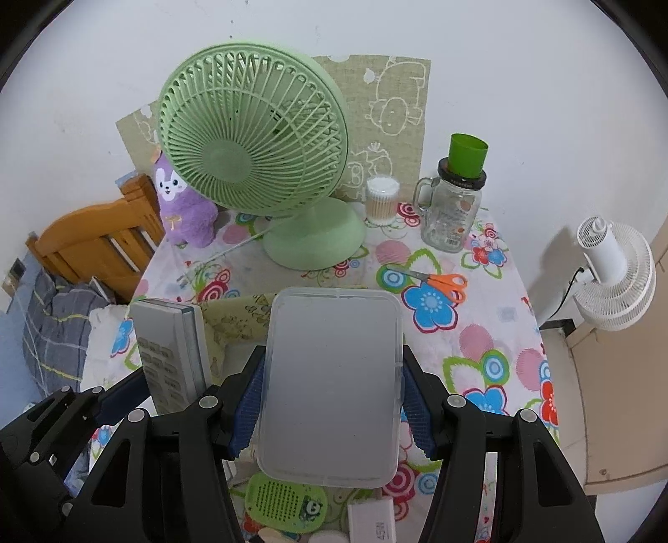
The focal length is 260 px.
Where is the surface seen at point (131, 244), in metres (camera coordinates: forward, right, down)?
(0.555, -0.564, -0.116)

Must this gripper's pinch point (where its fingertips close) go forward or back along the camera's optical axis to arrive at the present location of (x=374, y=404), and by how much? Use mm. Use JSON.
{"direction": "back", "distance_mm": 39}

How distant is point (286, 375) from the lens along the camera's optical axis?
0.098m

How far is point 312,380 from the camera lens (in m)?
0.096

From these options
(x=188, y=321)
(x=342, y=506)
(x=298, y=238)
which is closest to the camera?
(x=188, y=321)

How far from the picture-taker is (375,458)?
0.268 feet

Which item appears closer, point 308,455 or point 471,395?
point 308,455

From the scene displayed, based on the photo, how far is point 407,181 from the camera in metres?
0.448

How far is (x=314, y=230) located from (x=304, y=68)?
0.903 feet

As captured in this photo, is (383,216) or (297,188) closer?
(297,188)

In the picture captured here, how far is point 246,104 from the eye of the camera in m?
0.156

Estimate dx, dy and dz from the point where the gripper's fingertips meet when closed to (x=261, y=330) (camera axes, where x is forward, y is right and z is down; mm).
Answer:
(154, -82, 14)

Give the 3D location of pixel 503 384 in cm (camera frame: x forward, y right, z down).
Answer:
(25.9, 21.9, 12.6)

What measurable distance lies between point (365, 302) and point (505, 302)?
332mm

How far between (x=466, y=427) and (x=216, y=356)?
0.289m

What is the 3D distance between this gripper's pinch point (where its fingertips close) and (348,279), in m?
0.252

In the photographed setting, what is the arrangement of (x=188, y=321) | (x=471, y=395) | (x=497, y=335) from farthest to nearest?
1. (x=497, y=335)
2. (x=471, y=395)
3. (x=188, y=321)

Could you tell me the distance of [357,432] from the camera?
86 millimetres

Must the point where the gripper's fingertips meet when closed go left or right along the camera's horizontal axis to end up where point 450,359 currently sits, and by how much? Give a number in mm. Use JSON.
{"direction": "right", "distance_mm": 148}

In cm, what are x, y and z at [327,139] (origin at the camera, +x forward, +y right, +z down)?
(19.6, -0.4, -12.6)

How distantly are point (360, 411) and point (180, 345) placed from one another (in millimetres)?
83

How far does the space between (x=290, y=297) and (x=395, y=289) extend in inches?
10.65

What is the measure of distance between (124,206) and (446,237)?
2.229ft

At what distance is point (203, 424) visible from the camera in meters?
0.063

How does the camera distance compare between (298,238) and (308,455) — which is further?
(298,238)

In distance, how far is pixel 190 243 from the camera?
44.2 cm

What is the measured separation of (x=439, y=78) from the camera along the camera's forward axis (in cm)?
27.8
